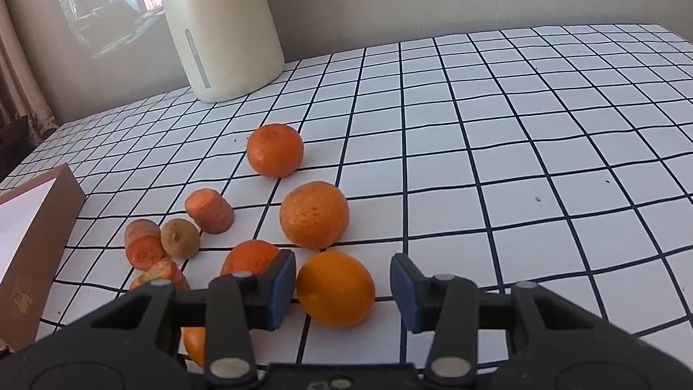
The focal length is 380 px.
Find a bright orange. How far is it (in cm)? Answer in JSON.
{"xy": [335, 288], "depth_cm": 15.6}
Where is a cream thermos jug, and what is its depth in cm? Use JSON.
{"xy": [215, 4], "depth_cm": 38.9}
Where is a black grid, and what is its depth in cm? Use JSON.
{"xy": [584, 160], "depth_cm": 21.7}
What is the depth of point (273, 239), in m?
0.23
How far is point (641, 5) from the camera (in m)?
0.40
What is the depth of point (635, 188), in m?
0.18
